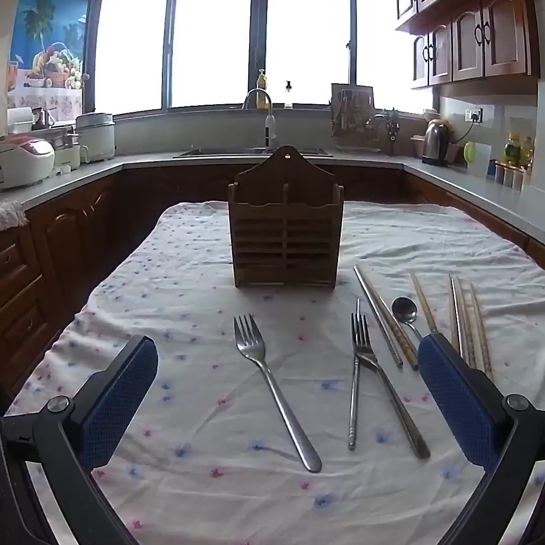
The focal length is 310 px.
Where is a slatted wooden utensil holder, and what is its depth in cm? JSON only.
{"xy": [285, 233], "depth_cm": 39.2}
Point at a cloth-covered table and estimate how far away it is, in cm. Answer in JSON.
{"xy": [192, 498], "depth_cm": 14.8}
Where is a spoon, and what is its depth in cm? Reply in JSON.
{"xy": [405, 311], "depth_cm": 34.9}
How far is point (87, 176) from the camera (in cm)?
106.6
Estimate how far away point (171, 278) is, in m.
0.428
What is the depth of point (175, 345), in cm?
29.7
